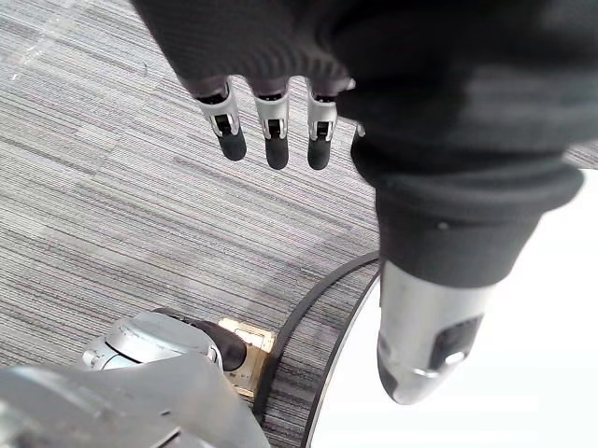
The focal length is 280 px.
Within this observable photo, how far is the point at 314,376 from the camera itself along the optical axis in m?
0.537

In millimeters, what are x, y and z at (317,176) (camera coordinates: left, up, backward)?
(-24, 131, -664)

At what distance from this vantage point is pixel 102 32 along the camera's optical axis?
675 millimetres

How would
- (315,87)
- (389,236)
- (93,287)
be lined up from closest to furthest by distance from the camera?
1. (389,236)
2. (315,87)
3. (93,287)

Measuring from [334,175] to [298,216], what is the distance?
13.8 cm

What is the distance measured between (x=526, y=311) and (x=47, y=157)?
2.615ft

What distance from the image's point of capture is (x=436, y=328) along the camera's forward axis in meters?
0.069

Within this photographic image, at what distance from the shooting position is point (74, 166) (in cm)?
57.7

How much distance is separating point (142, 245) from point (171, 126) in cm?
27.8

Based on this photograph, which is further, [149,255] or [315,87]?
[149,255]

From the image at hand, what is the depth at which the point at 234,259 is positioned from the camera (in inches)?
22.79

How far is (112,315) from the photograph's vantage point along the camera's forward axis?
51.5cm

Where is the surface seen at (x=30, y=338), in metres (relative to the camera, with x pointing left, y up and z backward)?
(0.477, -0.183, -0.485)

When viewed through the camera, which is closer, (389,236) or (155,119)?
(389,236)

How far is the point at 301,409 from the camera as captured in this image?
20.41 inches

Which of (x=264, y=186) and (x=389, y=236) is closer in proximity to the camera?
(x=389, y=236)

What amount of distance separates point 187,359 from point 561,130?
0.647 feet

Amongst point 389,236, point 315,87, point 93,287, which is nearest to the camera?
point 389,236

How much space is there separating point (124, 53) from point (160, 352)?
74.7cm

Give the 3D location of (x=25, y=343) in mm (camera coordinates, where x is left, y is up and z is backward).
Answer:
(483, -190, -483)

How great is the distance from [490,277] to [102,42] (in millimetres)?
922

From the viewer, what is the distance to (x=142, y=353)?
228 mm

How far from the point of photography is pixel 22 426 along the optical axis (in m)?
0.087
